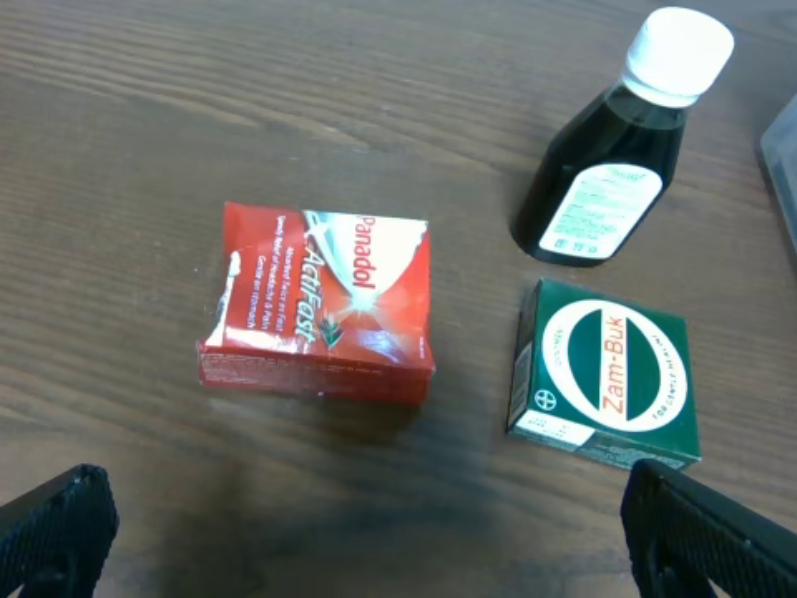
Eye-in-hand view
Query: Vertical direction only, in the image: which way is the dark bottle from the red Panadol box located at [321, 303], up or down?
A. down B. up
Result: B.
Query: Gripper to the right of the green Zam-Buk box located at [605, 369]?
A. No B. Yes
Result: A.
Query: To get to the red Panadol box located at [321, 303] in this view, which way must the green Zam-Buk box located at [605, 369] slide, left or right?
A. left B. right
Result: A.
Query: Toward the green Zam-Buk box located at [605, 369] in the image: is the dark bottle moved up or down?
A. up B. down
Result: B.
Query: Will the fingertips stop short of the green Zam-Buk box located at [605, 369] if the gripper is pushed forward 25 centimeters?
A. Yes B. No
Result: B.
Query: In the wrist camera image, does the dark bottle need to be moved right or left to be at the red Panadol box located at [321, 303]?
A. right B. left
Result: B.
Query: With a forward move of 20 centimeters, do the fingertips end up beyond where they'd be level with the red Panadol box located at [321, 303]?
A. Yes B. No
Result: A.
